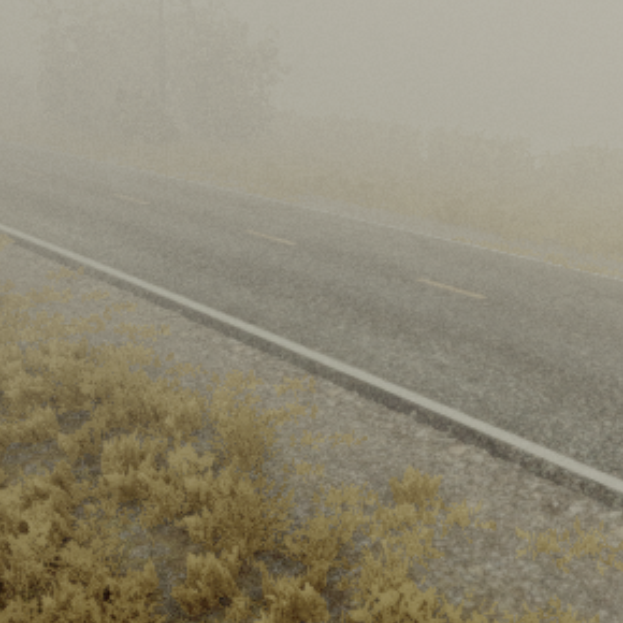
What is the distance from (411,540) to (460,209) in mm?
14738

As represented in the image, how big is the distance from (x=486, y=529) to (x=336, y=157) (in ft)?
90.9

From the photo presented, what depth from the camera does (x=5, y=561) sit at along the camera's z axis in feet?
19.3

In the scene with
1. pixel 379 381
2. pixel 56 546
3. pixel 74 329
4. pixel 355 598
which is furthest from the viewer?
pixel 74 329

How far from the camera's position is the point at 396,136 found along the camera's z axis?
34.8 m

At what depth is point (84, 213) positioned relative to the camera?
17849 mm

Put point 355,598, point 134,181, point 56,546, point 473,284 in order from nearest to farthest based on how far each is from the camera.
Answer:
point 355,598 < point 56,546 < point 473,284 < point 134,181

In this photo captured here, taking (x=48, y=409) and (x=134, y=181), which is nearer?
(x=48, y=409)

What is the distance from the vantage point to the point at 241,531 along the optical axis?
564cm

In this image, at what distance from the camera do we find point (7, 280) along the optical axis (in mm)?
12938

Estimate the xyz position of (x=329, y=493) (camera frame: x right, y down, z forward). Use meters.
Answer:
(0.20, 1.68, 6.30)

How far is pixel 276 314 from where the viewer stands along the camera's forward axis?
429 inches

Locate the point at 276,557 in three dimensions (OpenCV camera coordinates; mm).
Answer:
(-260, 2025, 5663)

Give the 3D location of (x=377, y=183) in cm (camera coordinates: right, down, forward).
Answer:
(241, -438, 2401)

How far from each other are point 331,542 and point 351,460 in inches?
63.8

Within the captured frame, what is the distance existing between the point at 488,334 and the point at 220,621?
6078 mm

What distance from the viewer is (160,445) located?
24.1 feet

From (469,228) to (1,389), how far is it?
505 inches

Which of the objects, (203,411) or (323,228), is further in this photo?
(323,228)

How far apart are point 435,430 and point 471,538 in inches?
75.2

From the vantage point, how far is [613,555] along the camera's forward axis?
5232mm

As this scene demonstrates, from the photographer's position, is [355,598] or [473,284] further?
[473,284]
